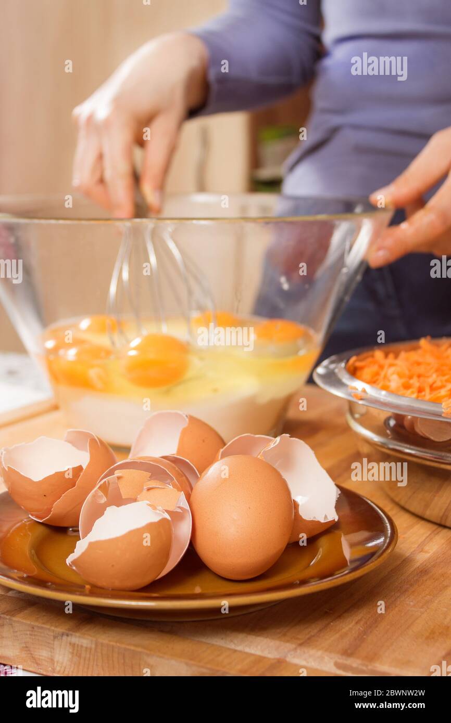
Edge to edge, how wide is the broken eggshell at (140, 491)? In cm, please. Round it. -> About 5 centimetres
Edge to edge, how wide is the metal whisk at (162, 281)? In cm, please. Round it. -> About 6 centimetres
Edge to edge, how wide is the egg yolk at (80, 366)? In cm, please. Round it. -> About 3 centimetres
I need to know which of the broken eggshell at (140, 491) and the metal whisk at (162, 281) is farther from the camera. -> The metal whisk
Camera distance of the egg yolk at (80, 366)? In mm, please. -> About 742 millimetres
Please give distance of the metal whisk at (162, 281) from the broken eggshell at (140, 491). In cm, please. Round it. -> About 28 centimetres
